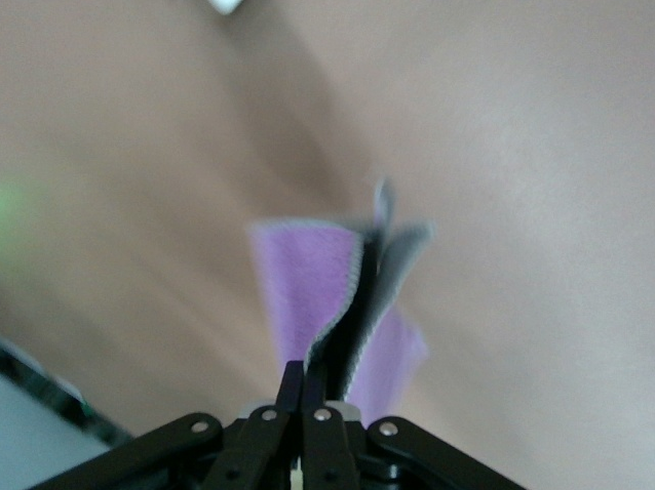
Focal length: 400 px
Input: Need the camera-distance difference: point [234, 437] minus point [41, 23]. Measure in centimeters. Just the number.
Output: -29.4
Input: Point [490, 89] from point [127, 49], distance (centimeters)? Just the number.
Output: 37.2
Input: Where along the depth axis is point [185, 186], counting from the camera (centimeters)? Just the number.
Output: 48.7
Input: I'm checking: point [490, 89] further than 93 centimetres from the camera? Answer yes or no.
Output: no
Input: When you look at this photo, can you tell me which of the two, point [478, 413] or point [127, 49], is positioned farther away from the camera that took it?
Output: point [478, 413]
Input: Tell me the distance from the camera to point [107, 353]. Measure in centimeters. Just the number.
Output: 66.9
